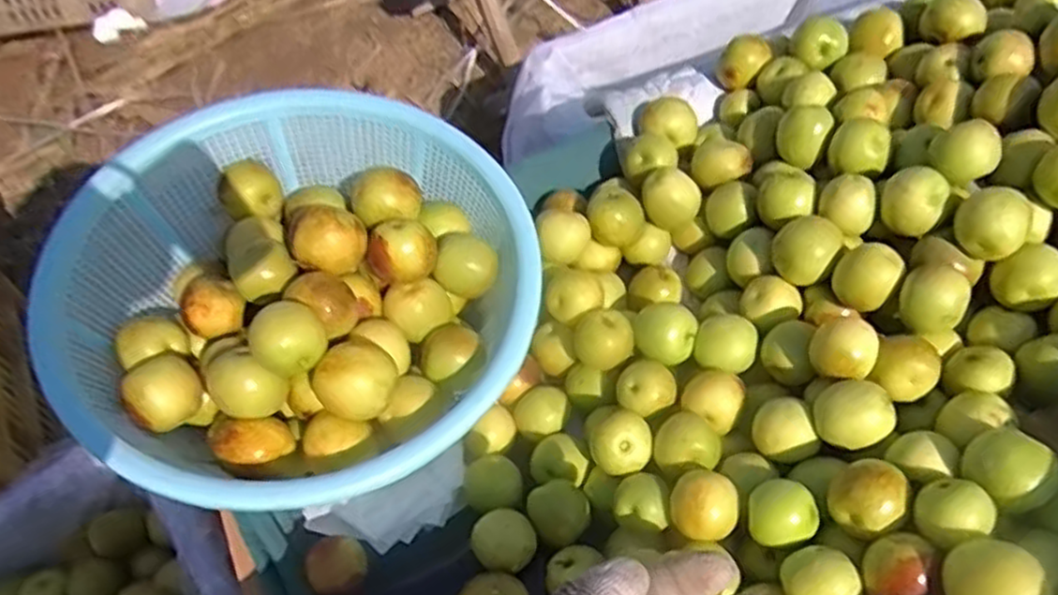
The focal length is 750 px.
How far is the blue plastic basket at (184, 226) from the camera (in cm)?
43.7
